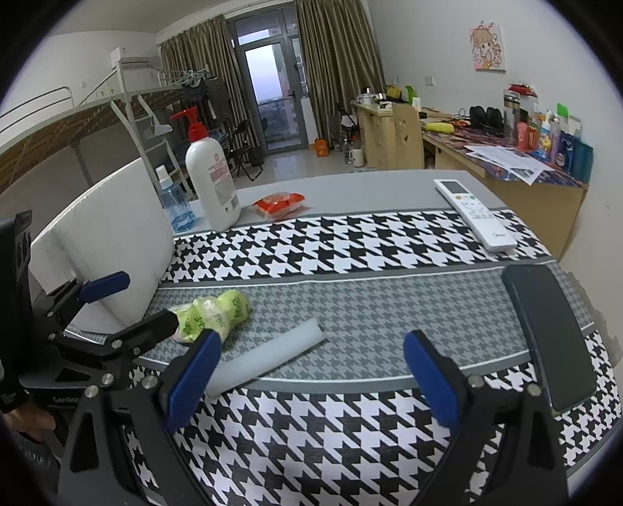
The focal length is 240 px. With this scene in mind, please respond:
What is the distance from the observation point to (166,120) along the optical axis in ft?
8.95

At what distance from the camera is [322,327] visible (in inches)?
7.63

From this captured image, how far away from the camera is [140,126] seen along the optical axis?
1410 mm

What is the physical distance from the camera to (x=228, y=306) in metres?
0.19

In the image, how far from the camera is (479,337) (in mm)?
154

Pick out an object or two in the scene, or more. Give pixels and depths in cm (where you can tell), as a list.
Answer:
- blue spray bottle [175, 202]: 35.3 cm
- green packet [218, 315]: 18.3 cm
- dark phone [549, 331]
- pump bottle [212, 183]: 30.1 cm
- remote [475, 212]: 25.0 cm
- red snack packet [278, 202]: 33.0 cm

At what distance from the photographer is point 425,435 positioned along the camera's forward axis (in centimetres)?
11.2

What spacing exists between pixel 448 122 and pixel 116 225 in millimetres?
1230

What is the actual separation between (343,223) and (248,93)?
3.79m

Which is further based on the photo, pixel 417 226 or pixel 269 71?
pixel 269 71

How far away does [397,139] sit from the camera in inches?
40.04

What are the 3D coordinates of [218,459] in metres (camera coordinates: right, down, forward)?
(-0.066, 0.136, 0.115)

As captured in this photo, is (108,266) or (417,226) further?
(417,226)

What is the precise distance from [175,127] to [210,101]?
928 millimetres

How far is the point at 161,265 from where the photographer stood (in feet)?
0.94

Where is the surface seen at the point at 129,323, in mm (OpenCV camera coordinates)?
(-214, 68, 214)

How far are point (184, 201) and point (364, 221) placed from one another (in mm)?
305

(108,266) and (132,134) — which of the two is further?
(132,134)
